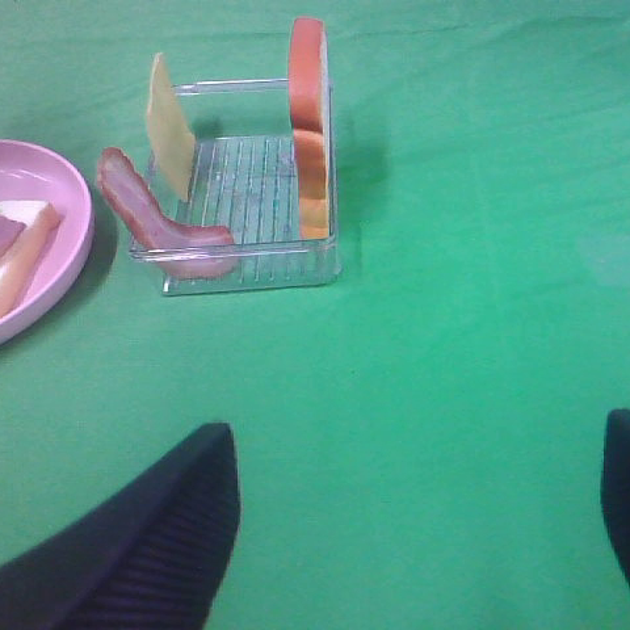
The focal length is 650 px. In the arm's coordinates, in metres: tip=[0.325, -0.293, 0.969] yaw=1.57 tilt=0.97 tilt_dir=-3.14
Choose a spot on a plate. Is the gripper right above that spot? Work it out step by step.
Plate: at (64, 242)
Going straight down, the gripper lands: below the image
Gap right in the image ≈ -0.244 m
Gap up in the image ≈ 0.260 m
Image right, in the arm's axes = (cos(yaw), sin(yaw)) = (cos(1.57), sin(1.57)) = (0.001, 1.000)
Image up, in the arm's axes = (-sin(yaw), cos(yaw)) = (-1.000, 0.001)
Move = gap right × image right + gap up × image up = -0.244 × (0.001, 1.000) + 0.260 × (-1.000, 0.001) = (-0.260, -0.244) m
Target = tip + move = (0.325, -0.293) + (-0.260, -0.244) = (0.065, -0.537) m
Length of the move = √((-0.260)² + (-0.244)²) = 0.357 m
Lined up (within 0.02 m)? 0.357 ≥ 0.02, so no
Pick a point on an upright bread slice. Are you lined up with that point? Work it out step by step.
Upright bread slice: at (309, 131)
Going straight down, the gripper lands: below the image
Gap right in the image ≈ -0.061 m
Gap up in the image ≈ 0.277 m
Image right, in the arm's axes = (cos(yaw), sin(yaw)) = (cos(1.57), sin(1.57)) = (0.001, 1.000)
Image up, in the arm's axes = (-sin(yaw), cos(yaw)) = (-1.000, 0.001)
Move = gap right × image right + gap up × image up = -0.061 × (0.001, 1.000) + 0.277 × (-1.000, 0.001) = (-0.277, -0.061) m
Target = tip + move = (0.325, -0.293) + (-0.277, -0.061) = (0.048, -0.354) m
Length of the move = √((-0.277)² + (-0.061)²) = 0.284 m
Lined up (within 0.02 m)? 0.284 ≥ 0.02, so no
